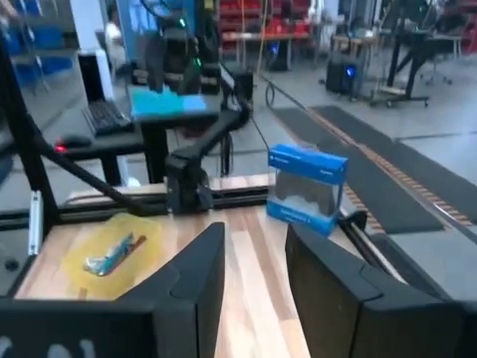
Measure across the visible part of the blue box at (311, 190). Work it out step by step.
Actual span ≈ 16.8 cm
Opposite edges: (270, 181), (340, 197)
Span in the image = √((340 - 270)² + (197 - 181)²) = 72 px
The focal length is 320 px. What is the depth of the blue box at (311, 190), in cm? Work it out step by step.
Distance = focal length × actual span / span in the image = 320 × 16.8 / 72 = 74.7 cm
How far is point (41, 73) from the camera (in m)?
4.542
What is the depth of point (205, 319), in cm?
6.7
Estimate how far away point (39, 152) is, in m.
0.730
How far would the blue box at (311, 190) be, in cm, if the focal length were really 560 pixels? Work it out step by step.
Distance = focal length × actual span / span in the image = 560 × 16.8 / 72 = 130.7 cm
